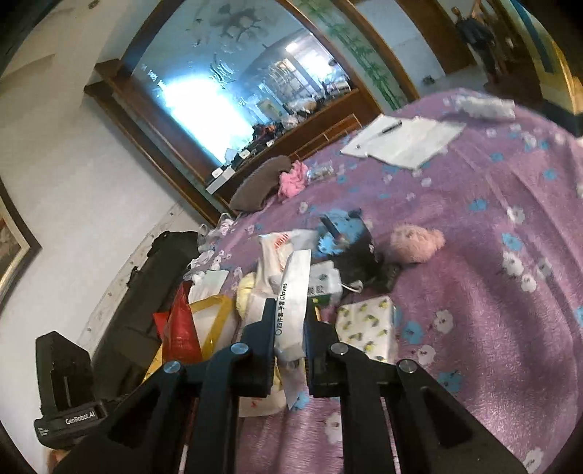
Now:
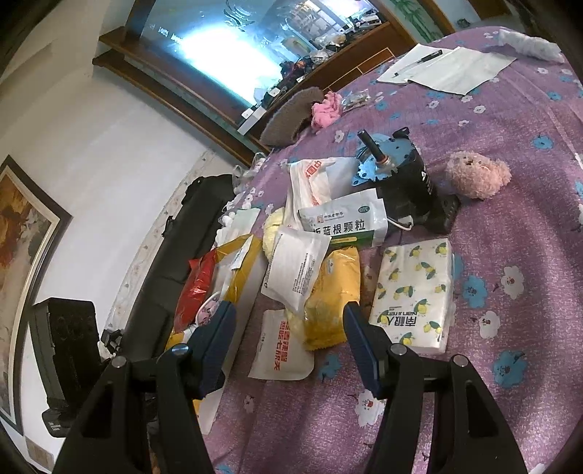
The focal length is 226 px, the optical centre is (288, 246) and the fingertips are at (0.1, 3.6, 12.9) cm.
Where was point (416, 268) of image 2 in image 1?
[364, 319]
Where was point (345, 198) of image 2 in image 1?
[308, 268]
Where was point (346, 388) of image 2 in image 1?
[315, 416]
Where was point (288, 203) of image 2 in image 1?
[259, 270]
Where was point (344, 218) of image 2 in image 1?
[307, 284]
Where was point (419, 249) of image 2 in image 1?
[366, 305]
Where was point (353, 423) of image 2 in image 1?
[325, 443]
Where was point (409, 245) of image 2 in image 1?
[358, 303]
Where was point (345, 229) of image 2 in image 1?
[308, 293]
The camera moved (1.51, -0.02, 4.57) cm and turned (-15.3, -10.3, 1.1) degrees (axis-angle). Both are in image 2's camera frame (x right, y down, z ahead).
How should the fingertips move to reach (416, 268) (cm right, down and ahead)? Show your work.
Match in image 1: (364, 319)
Lens distortion: too large to triangulate
Depth by eye ≈ 12.5 cm
Right of the camera ≈ 8.0 cm
Down from the camera ≈ 1.4 cm
Offset = (right, down, depth) - fingertips = (8.0, 1.4, 12.5) - (0.1, 3.6, 12.9) = (7.9, -2.2, -0.4) cm
Between the fingers? no
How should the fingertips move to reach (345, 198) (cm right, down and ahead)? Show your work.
Match in image 1: (308, 268)
Lens distortion: small
Without the rotation = (308, 268) rotated by (15.3, 10.3, -1.1) degrees = (351, 206)
Parallax in y = 206 - 198 = 8 px, too small to triangulate
Depth by eye ≈ 16.9 cm
Right of the camera ≈ 4.4 cm
Down from the camera ≈ -3.8 cm
Offset = (right, down, depth) - fingertips = (4.4, -3.8, 16.9) - (0.1, 3.6, 12.9) = (4.3, -7.4, 4.0) cm
Between the fingers? no
